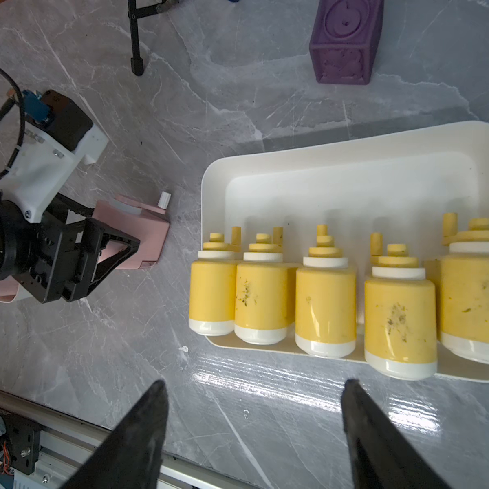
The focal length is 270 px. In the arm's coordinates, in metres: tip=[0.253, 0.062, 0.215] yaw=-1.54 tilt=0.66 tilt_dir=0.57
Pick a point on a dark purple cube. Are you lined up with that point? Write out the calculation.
Dark purple cube: pixel (344, 42)
Going straight down, the gripper lands at: (315, 327)
Error right in the picture ~ 0.024 m
Error up in the picture ~ 0.227 m
Picture right, in the arm's axes = (cos(yaw), sin(yaw)) = (cos(-1.54), sin(-1.54)) = (0.031, -1.000)
Picture up, in the arm's axes = (-sin(yaw), cos(yaw)) = (1.000, 0.031)
Move = error right * picture right + error up * picture up = 0.024 * (0.031, -1.000) + 0.227 * (1.000, 0.031) = (0.228, -0.017) m
New position = tip + move = (0.253, 0.062) + (0.228, -0.017) = (0.481, 0.045) m
Length of the move = sqrt(0.228**2 + (-0.017)**2) = 0.229 m
Lined up (within 0.02 m)? 0.229 >= 0.02, so no
